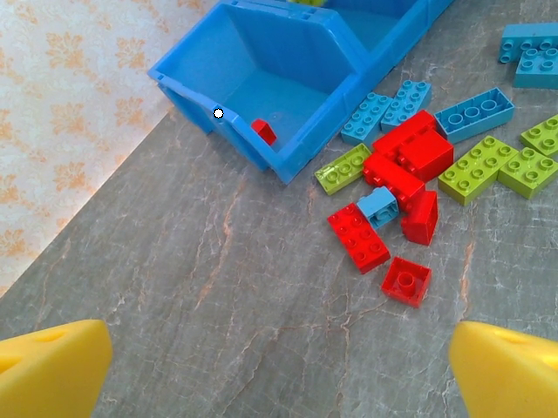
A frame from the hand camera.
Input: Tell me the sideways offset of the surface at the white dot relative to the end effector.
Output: The lateral shift required before the jaws line up with the surface at the white dot is 6 cm to the left.
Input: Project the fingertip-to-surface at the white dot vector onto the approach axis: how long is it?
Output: In the gripper's forward direction, the gap from the tips to the surface at the white dot measures 29 cm.
